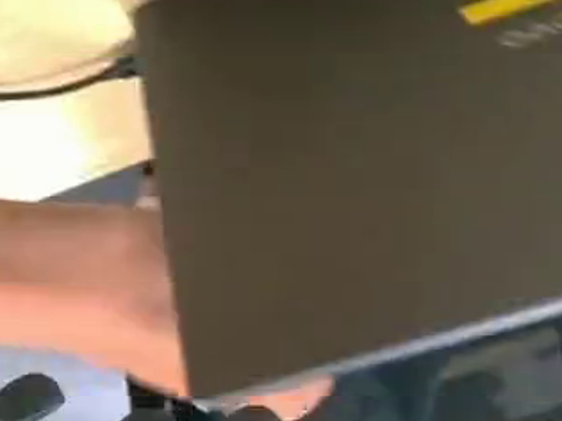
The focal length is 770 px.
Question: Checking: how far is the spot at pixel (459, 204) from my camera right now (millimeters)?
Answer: ~279 mm.

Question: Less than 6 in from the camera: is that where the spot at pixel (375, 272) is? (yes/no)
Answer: No.

